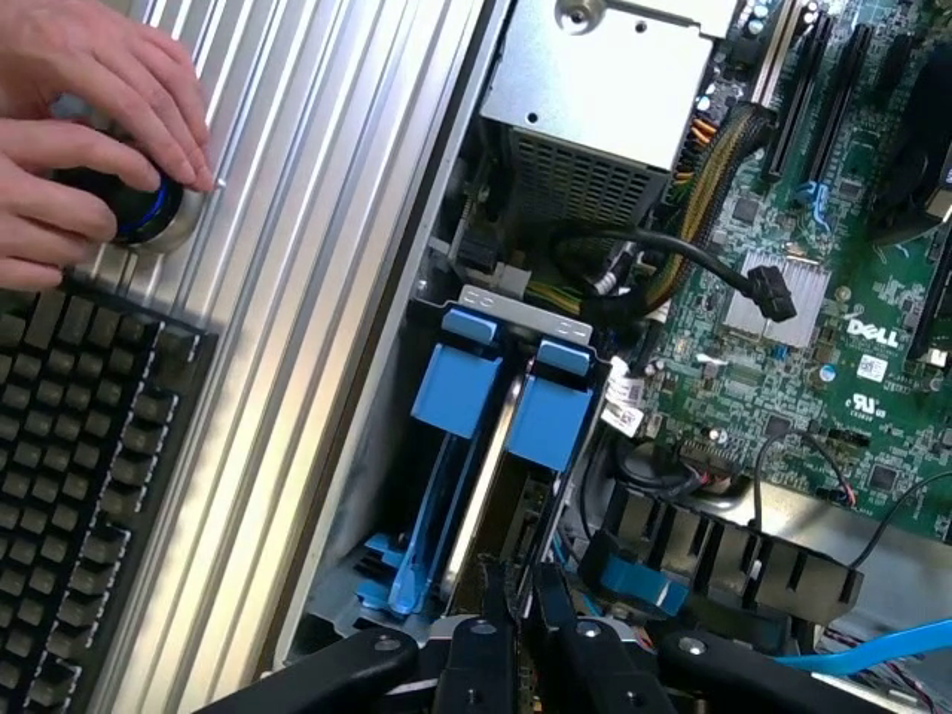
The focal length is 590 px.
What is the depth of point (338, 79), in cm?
37.0
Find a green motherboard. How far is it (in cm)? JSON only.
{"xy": [732, 387], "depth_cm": 31.5}
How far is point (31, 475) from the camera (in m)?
0.345
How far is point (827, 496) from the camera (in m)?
0.297
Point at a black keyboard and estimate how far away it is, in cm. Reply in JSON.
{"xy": [100, 372], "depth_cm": 33.7}
